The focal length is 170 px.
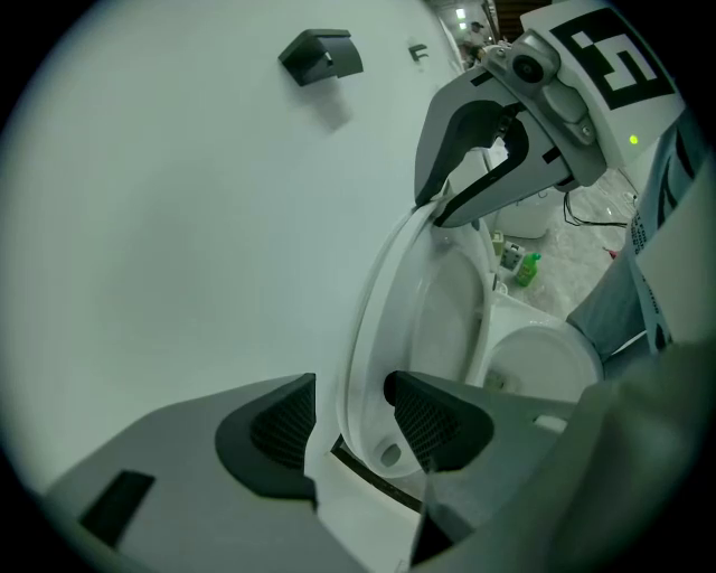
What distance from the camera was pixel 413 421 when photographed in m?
0.072

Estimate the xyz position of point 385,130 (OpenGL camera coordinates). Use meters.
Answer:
(0.095, 0.573, -0.485)

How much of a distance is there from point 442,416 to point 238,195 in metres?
0.379

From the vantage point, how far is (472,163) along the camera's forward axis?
613 millimetres

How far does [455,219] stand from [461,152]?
5.6 centimetres

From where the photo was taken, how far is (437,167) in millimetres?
96

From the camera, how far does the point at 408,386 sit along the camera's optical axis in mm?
82

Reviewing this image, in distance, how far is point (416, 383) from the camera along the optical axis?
0.077 meters

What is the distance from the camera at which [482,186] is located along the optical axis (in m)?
0.087

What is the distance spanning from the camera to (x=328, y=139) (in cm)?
35.3

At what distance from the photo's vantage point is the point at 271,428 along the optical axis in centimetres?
5.8

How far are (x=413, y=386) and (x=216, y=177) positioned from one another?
399 mm

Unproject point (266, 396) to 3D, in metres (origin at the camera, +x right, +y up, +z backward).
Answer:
(-0.044, -0.053, -0.067)

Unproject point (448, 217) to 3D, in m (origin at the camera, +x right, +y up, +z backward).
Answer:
(0.064, 0.050, -0.109)

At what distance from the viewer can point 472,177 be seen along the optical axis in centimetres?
67.8

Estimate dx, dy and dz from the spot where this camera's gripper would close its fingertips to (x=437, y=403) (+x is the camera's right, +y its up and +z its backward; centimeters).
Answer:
(2.3, 0.7, 5.4)

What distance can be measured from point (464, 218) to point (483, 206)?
0.016 meters

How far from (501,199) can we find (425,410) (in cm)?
13.1

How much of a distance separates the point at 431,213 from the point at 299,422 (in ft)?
0.553
